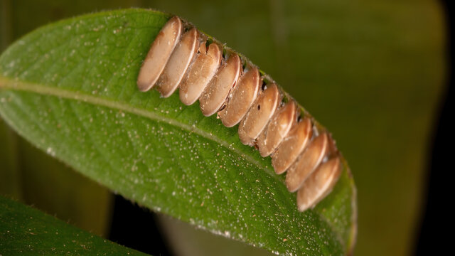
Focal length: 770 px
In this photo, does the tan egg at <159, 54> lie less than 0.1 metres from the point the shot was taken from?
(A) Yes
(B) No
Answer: A
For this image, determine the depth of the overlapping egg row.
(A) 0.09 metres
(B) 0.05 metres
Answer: B
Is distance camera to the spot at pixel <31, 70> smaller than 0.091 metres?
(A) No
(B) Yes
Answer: B
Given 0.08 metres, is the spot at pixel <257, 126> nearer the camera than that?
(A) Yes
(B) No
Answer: A
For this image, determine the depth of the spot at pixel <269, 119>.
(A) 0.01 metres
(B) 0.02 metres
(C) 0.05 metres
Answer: C
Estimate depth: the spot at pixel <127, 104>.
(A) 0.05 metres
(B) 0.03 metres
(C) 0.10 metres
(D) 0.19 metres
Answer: A
